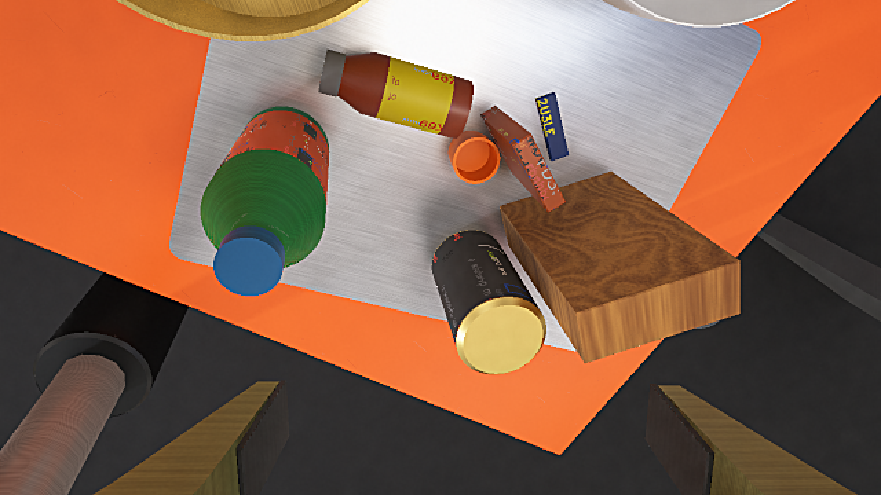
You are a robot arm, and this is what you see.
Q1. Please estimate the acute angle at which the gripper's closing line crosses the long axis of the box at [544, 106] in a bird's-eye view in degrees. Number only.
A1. 71

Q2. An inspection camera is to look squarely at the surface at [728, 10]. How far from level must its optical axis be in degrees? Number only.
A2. 3

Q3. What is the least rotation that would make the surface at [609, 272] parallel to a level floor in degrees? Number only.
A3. 90

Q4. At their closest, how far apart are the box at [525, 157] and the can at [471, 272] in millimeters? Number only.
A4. 57

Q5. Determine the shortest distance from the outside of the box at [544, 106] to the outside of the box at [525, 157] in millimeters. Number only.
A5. 20

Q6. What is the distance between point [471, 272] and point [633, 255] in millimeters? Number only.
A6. 117

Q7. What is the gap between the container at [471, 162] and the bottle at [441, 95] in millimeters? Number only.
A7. 6

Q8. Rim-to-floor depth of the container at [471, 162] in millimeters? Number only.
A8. 22

